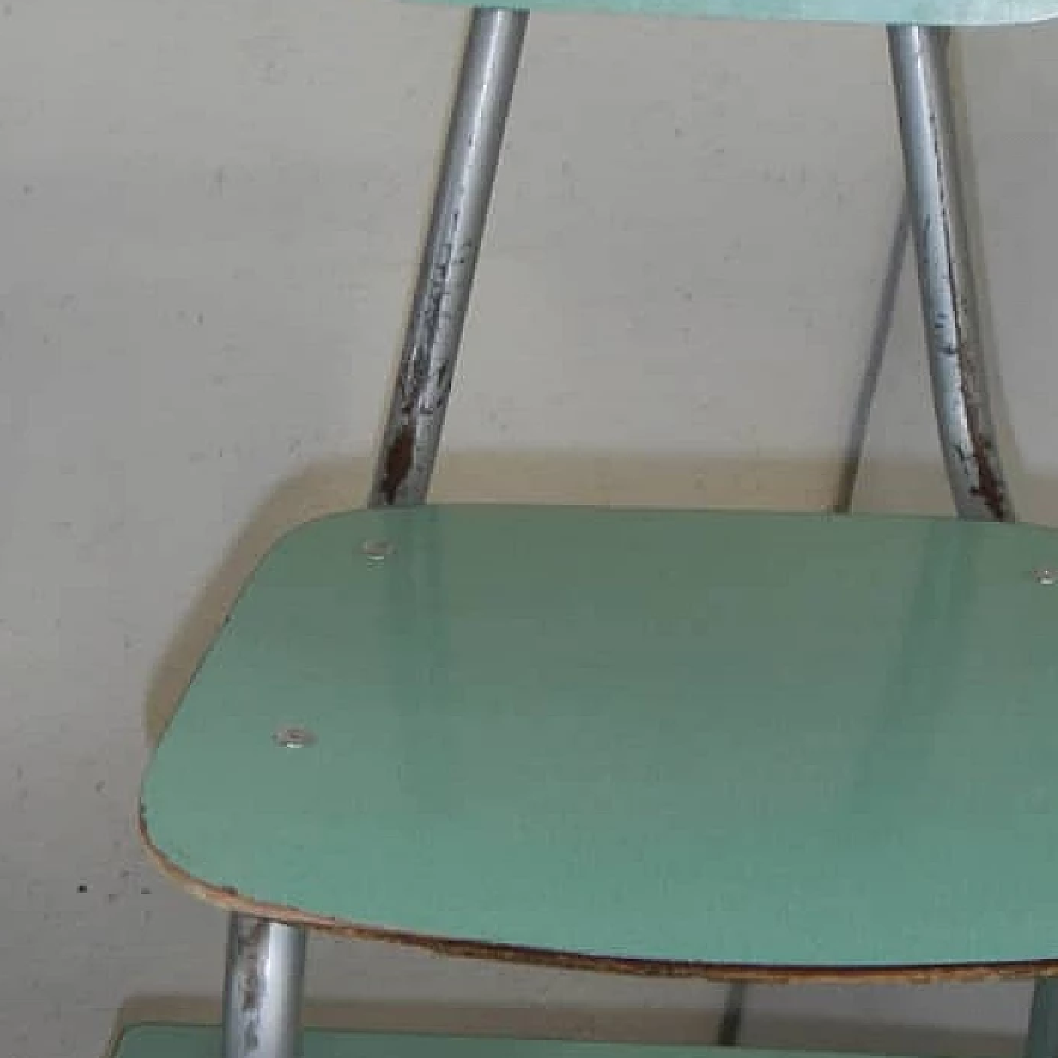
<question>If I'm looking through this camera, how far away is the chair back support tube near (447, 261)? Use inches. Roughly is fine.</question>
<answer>Around 39 inches.</answer>
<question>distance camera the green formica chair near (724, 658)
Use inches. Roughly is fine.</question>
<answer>Depth: 34 inches.</answer>
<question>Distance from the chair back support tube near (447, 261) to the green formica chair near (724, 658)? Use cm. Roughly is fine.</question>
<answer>Around 20 centimetres, point to point.</answer>
